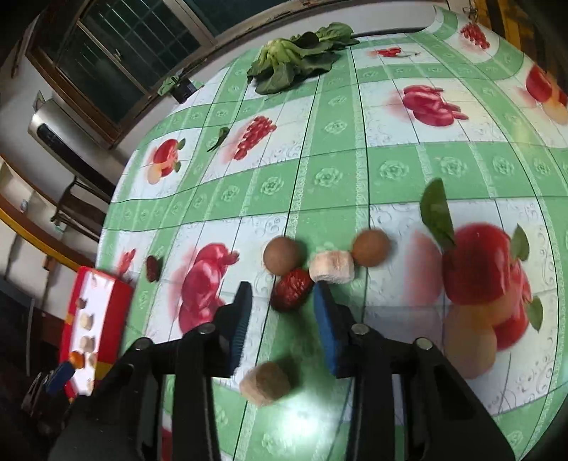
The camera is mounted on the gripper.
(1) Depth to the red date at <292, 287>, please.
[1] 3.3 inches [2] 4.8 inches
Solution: 2
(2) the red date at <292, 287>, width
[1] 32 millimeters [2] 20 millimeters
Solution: 2
